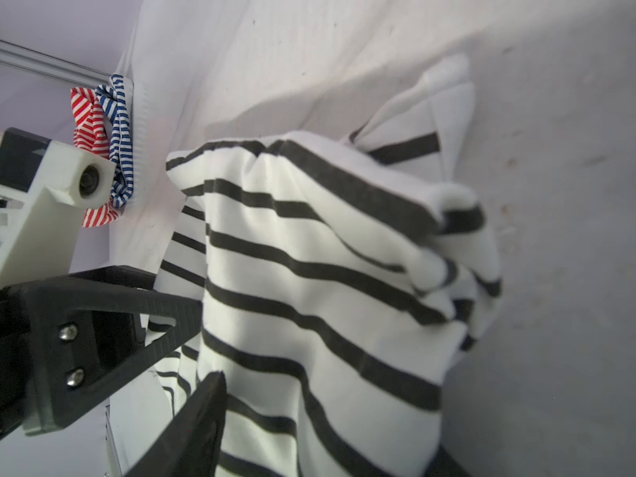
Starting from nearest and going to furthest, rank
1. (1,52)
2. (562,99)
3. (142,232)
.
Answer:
(562,99) < (142,232) < (1,52)

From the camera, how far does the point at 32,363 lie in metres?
0.110

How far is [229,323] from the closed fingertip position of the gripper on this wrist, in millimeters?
31

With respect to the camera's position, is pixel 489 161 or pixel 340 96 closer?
pixel 489 161

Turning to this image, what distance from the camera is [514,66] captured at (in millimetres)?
70

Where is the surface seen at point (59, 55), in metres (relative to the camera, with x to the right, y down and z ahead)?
(-0.510, -0.339, 0.473)

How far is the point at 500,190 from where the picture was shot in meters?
0.074

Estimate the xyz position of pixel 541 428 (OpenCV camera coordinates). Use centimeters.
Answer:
(5.3, 4.3, 7.0)

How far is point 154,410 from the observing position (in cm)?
30.7

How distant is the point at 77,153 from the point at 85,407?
0.123m

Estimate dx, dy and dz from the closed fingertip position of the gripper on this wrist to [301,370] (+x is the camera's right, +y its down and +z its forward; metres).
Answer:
(0.004, -0.005, 0.000)

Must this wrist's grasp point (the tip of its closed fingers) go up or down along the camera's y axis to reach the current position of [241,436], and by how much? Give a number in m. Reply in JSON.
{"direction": "down", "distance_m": 0.019}

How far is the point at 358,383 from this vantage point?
0.234 feet

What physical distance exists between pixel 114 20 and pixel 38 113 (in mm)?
282

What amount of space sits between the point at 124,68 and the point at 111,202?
0.209 metres

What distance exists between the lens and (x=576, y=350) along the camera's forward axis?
66 mm

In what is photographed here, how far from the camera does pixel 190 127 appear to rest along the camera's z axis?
0.215 m

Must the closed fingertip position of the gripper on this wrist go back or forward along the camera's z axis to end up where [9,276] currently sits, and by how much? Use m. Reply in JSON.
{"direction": "forward", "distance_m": 0.023}

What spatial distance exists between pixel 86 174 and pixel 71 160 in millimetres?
12

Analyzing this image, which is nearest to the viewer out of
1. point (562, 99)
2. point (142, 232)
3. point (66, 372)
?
point (562, 99)

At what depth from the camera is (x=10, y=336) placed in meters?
0.107

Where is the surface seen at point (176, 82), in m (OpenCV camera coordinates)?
(-0.133, -0.138, 0.237)

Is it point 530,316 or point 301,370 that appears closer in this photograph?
point 530,316

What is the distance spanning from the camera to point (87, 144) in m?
0.366

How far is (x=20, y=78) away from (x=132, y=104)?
1.125 feet

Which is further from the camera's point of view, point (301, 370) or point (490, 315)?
point (301, 370)

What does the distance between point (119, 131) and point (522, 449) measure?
49.2 cm
